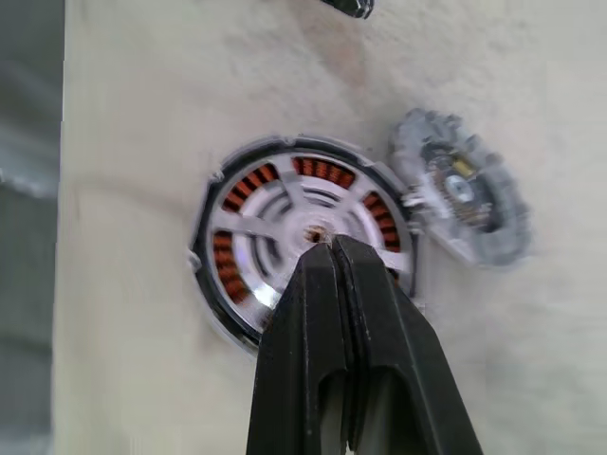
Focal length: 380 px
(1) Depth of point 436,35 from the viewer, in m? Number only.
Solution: 0.254
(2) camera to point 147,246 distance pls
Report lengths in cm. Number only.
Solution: 15.1
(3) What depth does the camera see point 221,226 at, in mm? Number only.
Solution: 147
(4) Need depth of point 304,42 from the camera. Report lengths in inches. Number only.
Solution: 8.7
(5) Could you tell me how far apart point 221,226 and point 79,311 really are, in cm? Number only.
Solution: 6.1
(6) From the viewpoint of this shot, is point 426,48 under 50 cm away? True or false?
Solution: True.
